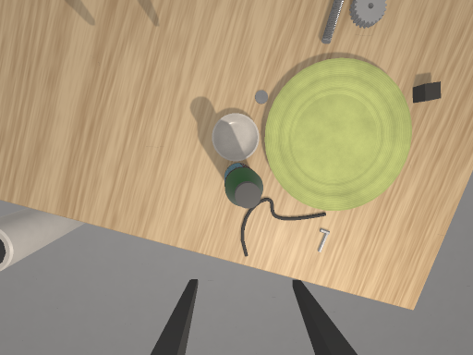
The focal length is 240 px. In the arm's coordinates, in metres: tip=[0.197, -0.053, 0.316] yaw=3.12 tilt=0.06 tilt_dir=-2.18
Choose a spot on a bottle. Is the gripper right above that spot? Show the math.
Bottle: pixel (246, 189)
Spot straight below the gripper: (229, 189)
Gap right in the picture ≈ 0.012 m
Gap up in the picture ≈ 0.031 m
Picture right, in the arm's axes = (cos(yaw), sin(yaw)) = (cos(3.12), sin(3.12)) = (-1.000, 0.022)
Picture up, in the arm's axes = (-sin(yaw), cos(yaw)) = (-0.022, -1.000)
Move = gap right * picture right + gap up * picture up = 0.012 * (-1.000, 0.022) + 0.031 * (-0.022, -1.000) = (-0.013, -0.031) m
New position = tip + move = (0.197, -0.053) + (-0.013, -0.031) = (0.184, -0.084) m
Distance to move = sqrt((-0.013)^2 + (-0.031)^2) = 0.034 m
Lined up (within 0.02 m)? 0.034 >= 0.02, so no
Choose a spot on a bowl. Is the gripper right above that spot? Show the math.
Bowl: pixel (236, 137)
Spot straight below the gripper: (229, 189)
Gap right in the picture ≈ 0.009 m
Gap up in the picture ≈ 0.094 m
Picture right, in the arm's axes = (cos(yaw), sin(yaw)) = (cos(3.12), sin(3.12)) = (-1.000, 0.022)
Picture up, in the arm's axes = (-sin(yaw), cos(yaw)) = (-0.022, -1.000)
Move = gap right * picture right + gap up * picture up = 0.009 * (-1.000, 0.022) + 0.094 * (-0.022, -1.000) = (-0.011, -0.094) m
New position = tip + move = (0.197, -0.053) + (-0.011, -0.094) = (0.186, -0.147) m
Distance to move = sqrt((-0.011)^2 + (-0.094)^2) = 0.095 m
Lined up (within 0.02 m)? 0.095 >= 0.02, so no
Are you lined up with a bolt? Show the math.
Bolt: pixel (332, 21)
Spot straight below the gripper: (229, 189)
Gap right in the picture ≈ 0.161 m
Gap up in the picture ≈ 0.285 m
Picture right, in the arm's axes = (cos(yaw), sin(yaw)) = (cos(3.12), sin(3.12)) = (-1.000, 0.022)
Picture up, in the arm's axes = (-sin(yaw), cos(yaw)) = (-0.022, -1.000)
Move = gap right * picture right + gap up * picture up = 0.161 * (-1.000, 0.022) + 0.285 * (-0.022, -1.000) = (-0.167, -0.281) m
New position = tip + move = (0.197, -0.053) + (-0.167, -0.281) = (0.030, -0.334) m
Distance to move = sqrt((-0.167)^2 + (-0.281)^2) = 0.327 m
Lined up (within 0.02 m)? 0.327 >= 0.02, so no
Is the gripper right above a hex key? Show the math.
Hex key: pixel (323, 239)
Spot straight below the gripper: (229, 189)
Gap right in the picture ≈ 0.181 m
Gap up in the picture ≈ -0.094 m
Picture right, in the arm's axes = (cos(yaw), sin(yaw)) = (cos(3.12), sin(3.12)) = (-1.000, 0.022)
Picture up, in the arm's axes = (-sin(yaw), cos(yaw)) = (-0.022, -1.000)
Move = gap right * picture right + gap up * picture up = 0.181 * (-1.000, 0.022) + (-0.094) * (-0.022, -1.000) = (-0.179, 0.098) m
New position = tip + move = (0.197, -0.053) + (-0.179, 0.098) = (0.018, 0.045) m
Distance to move = sqrt((-0.179)^2 + 0.098^2) = 0.204 m
Lined up (within 0.02 m)? 0.204 >= 0.02, so no
